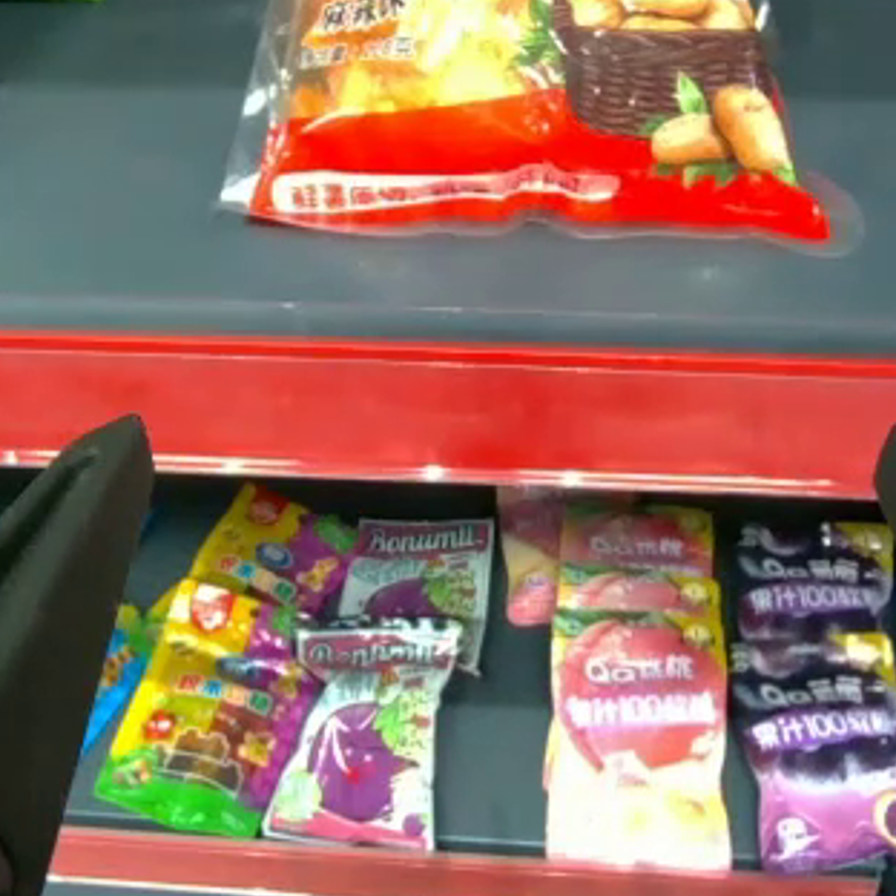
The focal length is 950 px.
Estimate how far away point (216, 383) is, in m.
0.268
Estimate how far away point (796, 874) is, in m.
0.576
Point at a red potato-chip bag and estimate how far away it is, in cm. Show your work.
Pixel: (486, 93)
Endpoints: (251, 90), (779, 103)
Span in pixels = sqrt((779 - 251)^2 + (103 - 90)^2) = 528 px
Physical span ≈ 16.3 cm
Depth = focal length * physical span / span in pixels = 950 * 16.3 / 528 = 29.3 cm
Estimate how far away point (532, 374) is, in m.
0.264
